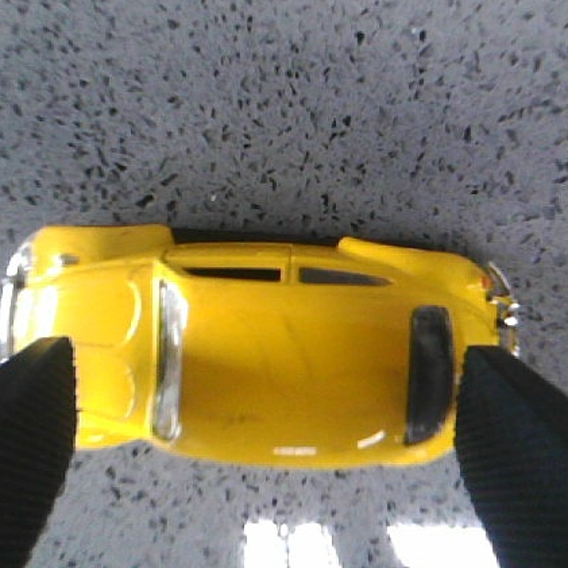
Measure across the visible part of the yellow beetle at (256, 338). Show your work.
True span ≈ 4.3 cm
Opposite edges: (249, 462), (263, 243)
Apparent span = √((263 − 249)² + (462 − 243)²) = 219 px
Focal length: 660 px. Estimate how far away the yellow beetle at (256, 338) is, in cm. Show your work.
Depth = focal length × true span ÷ apparent span = 660 × 4.3 ÷ 219 = 13.0 cm
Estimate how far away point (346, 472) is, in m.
0.161
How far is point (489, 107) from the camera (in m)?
0.155
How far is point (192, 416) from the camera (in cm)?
12.4
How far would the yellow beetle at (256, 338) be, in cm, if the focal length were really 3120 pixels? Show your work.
Depth = focal length × true span ÷ apparent span = 3120 × 4.3 ÷ 219 = 61.3 cm
